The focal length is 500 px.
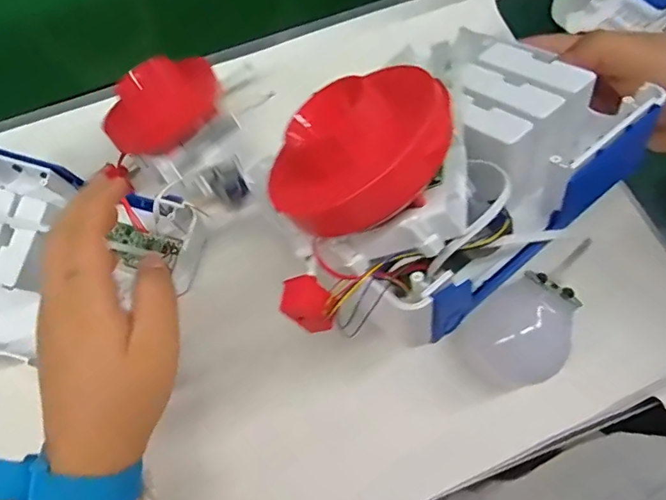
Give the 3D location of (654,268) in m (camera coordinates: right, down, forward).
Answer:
(0.234, 0.013, 0.406)

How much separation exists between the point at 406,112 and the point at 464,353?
195 millimetres

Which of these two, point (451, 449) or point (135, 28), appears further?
point (135, 28)

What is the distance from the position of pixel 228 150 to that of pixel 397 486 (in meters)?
0.258

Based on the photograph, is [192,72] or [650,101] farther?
[192,72]

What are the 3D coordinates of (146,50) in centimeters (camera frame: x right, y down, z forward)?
(-36.7, -39.0, 92.1)

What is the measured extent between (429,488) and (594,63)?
0.902 ft

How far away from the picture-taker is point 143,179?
0.378m

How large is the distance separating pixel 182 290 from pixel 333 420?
142mm

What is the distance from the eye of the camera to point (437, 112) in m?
0.209

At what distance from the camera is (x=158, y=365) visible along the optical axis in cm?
22.4

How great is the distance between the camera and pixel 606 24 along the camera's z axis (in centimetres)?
43.9

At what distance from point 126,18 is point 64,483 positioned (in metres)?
0.910

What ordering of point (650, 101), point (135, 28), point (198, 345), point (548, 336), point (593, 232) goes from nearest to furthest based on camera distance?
point (650, 101) < point (548, 336) < point (198, 345) < point (593, 232) < point (135, 28)

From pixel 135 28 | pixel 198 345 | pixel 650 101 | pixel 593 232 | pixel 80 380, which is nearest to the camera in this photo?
pixel 80 380

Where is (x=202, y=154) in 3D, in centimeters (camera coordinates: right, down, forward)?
(-9.3, -6.8, 34.1)

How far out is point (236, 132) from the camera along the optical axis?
1.157 feet

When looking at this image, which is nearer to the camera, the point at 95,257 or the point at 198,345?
the point at 95,257

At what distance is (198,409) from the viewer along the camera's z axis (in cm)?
33.4

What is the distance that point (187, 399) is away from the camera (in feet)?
1.092

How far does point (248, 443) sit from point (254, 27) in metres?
0.796

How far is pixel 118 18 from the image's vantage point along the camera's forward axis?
882 mm

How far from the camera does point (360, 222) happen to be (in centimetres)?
22.0
